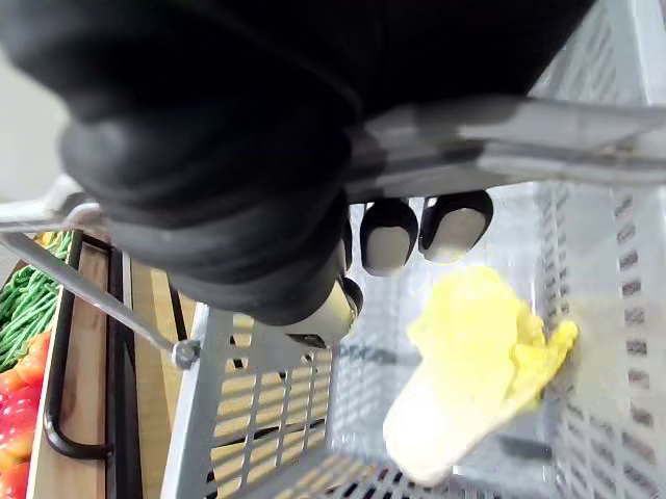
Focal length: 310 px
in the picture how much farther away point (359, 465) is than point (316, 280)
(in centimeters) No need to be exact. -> Roughly 20 centimetres farther from the camera.
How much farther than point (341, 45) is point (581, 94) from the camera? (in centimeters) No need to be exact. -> Something like 11 centimetres.
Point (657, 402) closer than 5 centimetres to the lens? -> No
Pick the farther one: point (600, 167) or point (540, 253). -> Point (540, 253) sits farther back.
